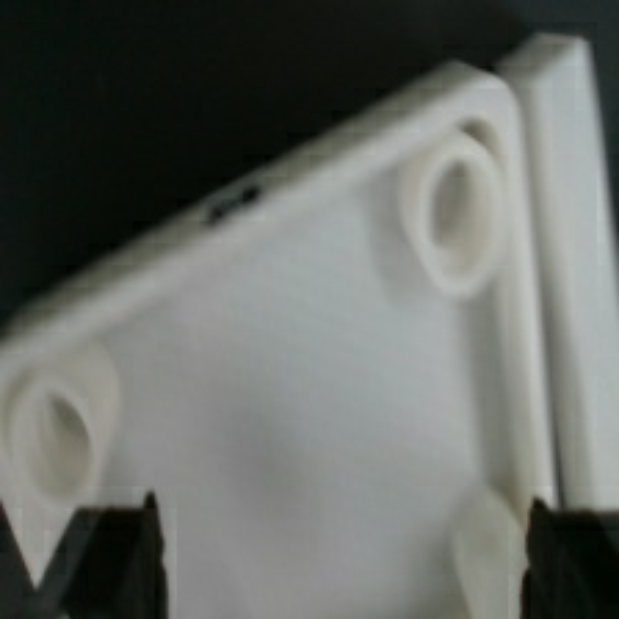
1. How far off is the surface at column 346, row 125 from whoever took this picture (meters)? Reply in plain English.
The depth of the surface at column 346, row 125 is 0.183 m.
2. Please tell me whether the surface at column 355, row 73 or the surface at column 183, row 501 is farther from the camera. Reply in plain English.
Looking at the surface at column 355, row 73 and the surface at column 183, row 501, the one further back is the surface at column 183, row 501.
3. Please tell me the depth of the surface at column 164, row 391 as seen from the camera. I need it in meters. Reply in plain English.
Relative to the camera, the surface at column 164, row 391 sits at a depth of 0.197 m.
4. Would you say the surface at column 449, row 244 lies more than 0.09 m from where the camera is?
Yes
5. Can you tell if the surface at column 476, row 341 is more than 0.3 m away from the camera?
No
6. More than 0.3 m between the camera and the surface at column 233, row 368?
No
7. Estimate, in the real 3D scene, the distance from the surface at column 183, row 501 to the surface at column 476, row 341. I need it in meters. Reply in plain English.
The vector from the surface at column 183, row 501 to the surface at column 476, row 341 has a length of 0.145 m.
8. The surface at column 164, row 391 to the surface at column 449, row 244, how far (meters)? Reply in plain English.
Measured in 3D, the distance from the surface at column 164, row 391 to the surface at column 449, row 244 is 0.131 m.
